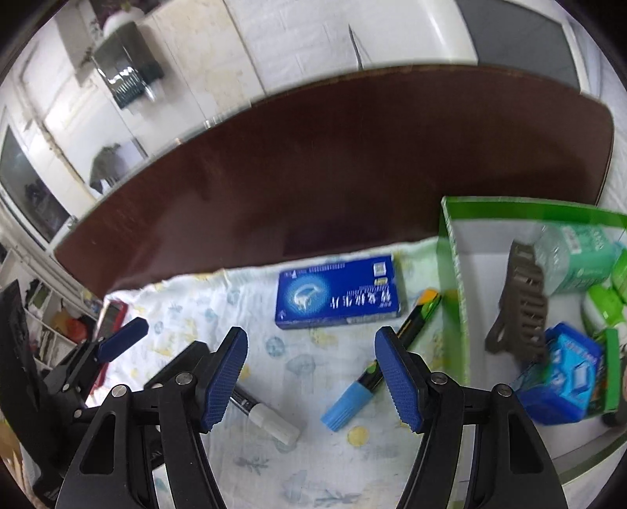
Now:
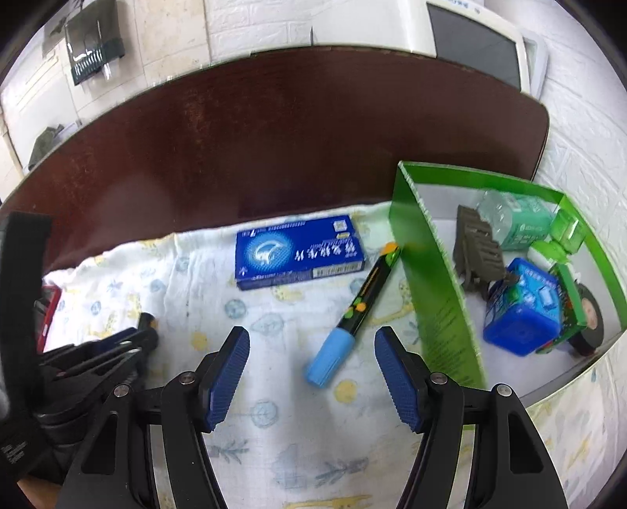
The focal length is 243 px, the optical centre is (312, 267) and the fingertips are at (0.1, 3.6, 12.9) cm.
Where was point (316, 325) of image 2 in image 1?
[344, 372]
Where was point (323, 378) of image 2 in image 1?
[337, 423]
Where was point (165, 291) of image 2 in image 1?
[217, 321]
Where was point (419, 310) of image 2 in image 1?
[447, 366]
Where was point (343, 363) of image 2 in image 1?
[360, 410]
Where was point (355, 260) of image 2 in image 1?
[389, 311]
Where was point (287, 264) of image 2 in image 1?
[323, 311]
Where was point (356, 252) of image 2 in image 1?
[391, 302]
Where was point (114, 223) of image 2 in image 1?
[170, 252]
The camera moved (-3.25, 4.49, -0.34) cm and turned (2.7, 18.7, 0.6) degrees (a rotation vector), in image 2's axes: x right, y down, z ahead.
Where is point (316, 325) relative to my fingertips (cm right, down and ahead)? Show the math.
Match in image 1: (344, 372)
Lens distortion: too large to triangulate
Depth by eye ≈ 16.5 cm
Right of the camera = (x − centre x) × depth / focal length = (316 − 312) × 16.5 / 243 = 0.3 cm
Down from the camera = (y − centre y) × depth / focal length = (325 − 267) × 16.5 / 243 = 3.9 cm
From the fingertips = (right, down, depth) − fingertips = (0.3, 3.9, 16.5) − (0.1, 3.6, 12.9) = (0.2, 0.3, 3.6) cm
Between the fingers? no
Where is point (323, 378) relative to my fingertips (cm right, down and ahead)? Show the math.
Match in image 1: (337, 423)
Lens distortion: too large to triangulate
Depth by eye ≈ 13.5 cm
Right of the camera ≈ 0.7 cm
Down from the camera ≈ 6.7 cm
From the fingertips = (right, down, depth) − fingertips = (0.7, 6.7, 13.5) − (0.1, 3.6, 12.9) = (0.6, 3.1, 0.6) cm
Between the fingers? no
